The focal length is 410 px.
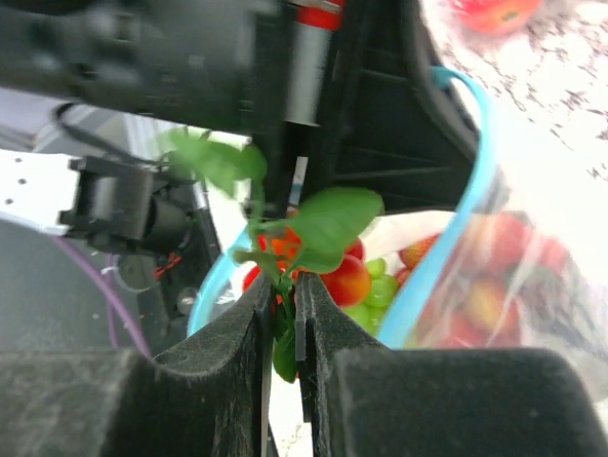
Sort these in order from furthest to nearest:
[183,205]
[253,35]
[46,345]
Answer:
[46,345], [183,205], [253,35]

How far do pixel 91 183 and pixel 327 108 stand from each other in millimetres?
299

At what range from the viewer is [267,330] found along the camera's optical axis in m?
0.105

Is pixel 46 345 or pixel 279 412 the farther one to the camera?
pixel 46 345

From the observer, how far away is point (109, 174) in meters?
0.354

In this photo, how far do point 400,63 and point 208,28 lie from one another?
0.053m

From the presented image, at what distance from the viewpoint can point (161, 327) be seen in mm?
459

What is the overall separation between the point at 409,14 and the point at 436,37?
344 millimetres

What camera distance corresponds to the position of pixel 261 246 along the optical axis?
0.141 metres

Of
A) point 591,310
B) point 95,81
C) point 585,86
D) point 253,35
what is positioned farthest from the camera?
point 585,86

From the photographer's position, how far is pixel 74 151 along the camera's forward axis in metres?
0.597

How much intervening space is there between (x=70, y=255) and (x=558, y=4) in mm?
626

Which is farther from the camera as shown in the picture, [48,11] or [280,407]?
[280,407]

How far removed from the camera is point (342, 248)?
137 millimetres

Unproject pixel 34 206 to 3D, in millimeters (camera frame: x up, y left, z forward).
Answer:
(17, 216, 320)

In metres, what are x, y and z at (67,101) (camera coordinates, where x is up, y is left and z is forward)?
(0.041, 0.076, 0.128)

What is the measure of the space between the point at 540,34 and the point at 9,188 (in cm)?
46.9

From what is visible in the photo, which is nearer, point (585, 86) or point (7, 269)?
point (585, 86)

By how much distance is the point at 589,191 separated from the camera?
317 mm

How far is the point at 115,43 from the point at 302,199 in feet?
0.243

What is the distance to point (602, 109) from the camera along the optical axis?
0.326 metres

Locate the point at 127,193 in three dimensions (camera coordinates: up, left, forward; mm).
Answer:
(31, 159, 363)

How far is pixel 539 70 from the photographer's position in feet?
1.158
